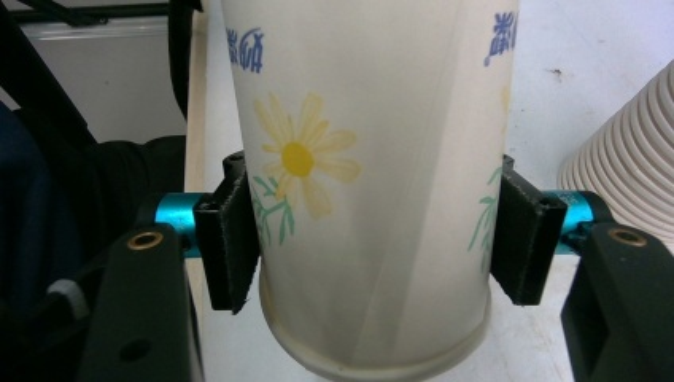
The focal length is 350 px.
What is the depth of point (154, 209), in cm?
8.3
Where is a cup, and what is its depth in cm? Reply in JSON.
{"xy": [372, 78], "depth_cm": 6.1}
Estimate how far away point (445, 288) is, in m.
0.08
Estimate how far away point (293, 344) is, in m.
0.09
